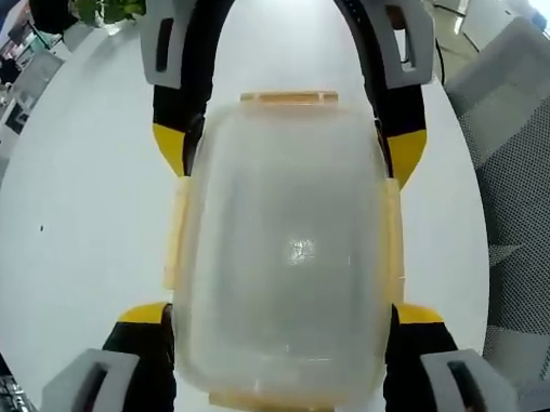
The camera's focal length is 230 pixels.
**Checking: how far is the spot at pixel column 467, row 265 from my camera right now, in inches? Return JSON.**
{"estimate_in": 5.7}

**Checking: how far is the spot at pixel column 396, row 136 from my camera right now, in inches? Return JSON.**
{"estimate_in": 3.5}

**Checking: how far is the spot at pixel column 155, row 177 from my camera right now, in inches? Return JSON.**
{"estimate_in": 8.6}

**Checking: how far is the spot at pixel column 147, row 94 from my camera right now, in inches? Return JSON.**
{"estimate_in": 10.7}

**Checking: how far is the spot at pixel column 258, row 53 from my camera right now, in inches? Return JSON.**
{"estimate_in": 10.3}

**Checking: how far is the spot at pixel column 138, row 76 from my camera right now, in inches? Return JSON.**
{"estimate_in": 11.8}

